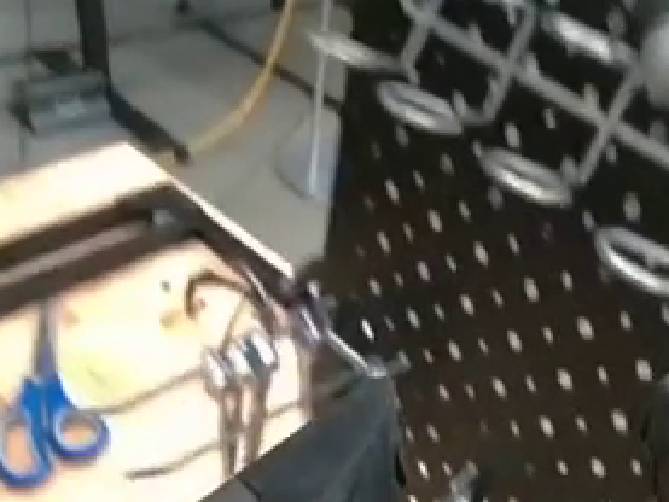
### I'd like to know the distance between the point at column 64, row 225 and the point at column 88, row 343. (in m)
0.156 m

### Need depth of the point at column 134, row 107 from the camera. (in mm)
2635 mm

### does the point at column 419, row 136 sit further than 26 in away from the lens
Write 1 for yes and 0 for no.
0

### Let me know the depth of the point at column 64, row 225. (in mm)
787 mm

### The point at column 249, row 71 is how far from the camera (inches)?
115.9 in

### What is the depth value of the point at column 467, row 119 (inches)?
10.5 in

